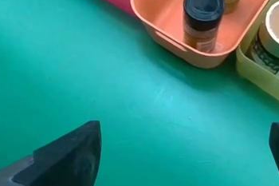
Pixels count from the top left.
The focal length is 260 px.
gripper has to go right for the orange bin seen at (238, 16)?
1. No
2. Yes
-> 2. Yes
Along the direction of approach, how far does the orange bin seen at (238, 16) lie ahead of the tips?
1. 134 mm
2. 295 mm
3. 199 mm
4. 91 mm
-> 2. 295 mm
